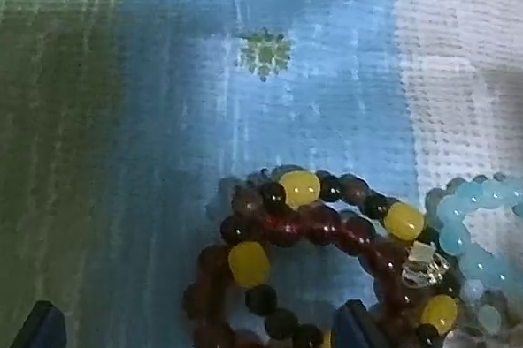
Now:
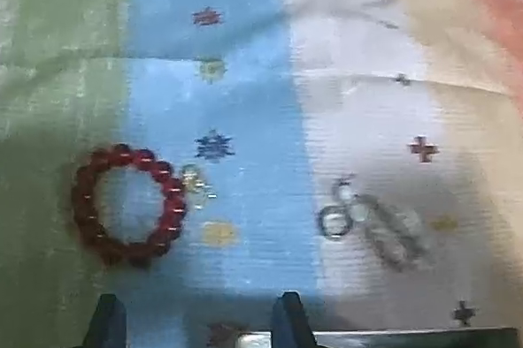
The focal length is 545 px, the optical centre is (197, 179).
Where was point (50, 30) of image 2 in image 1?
out of view
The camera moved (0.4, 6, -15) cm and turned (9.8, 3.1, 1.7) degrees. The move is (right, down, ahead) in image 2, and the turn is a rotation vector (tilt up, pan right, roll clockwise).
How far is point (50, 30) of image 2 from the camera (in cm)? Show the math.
Match in image 1: out of view, so can't triangulate
Depth by eye ≈ 36.8 cm
